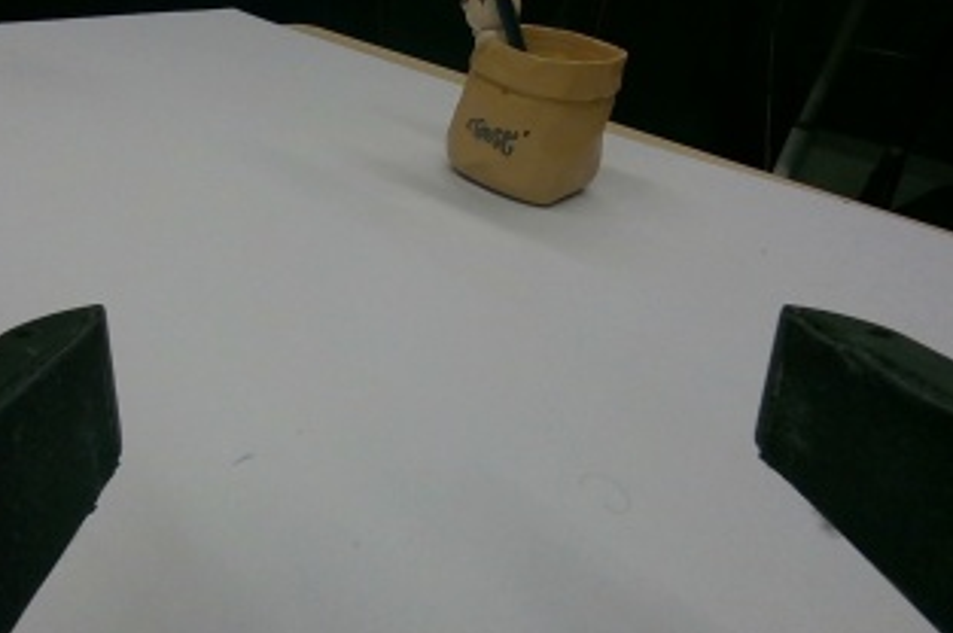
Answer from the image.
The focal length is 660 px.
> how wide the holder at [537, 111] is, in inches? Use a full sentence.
The true width of the holder at [537, 111] is 2.9 in.
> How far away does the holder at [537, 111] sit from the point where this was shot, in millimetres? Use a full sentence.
The holder at [537, 111] lies at roughly 326 mm from the camera.
